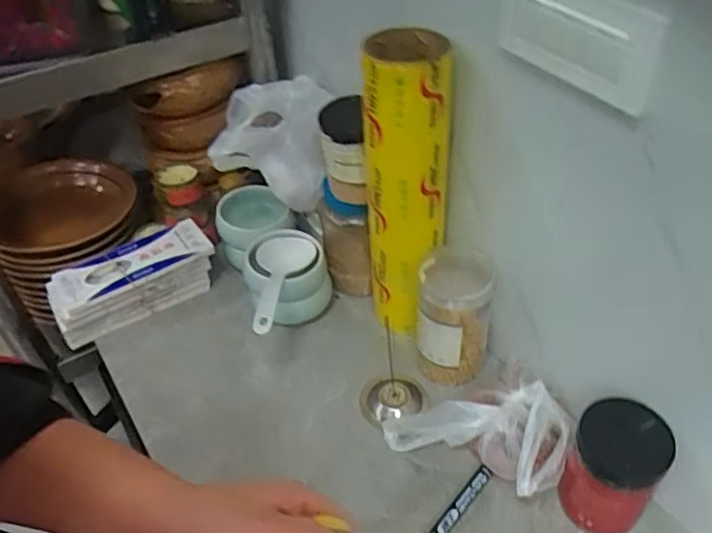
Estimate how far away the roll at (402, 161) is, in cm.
68.7
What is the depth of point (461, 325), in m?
0.662
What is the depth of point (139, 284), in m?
0.787
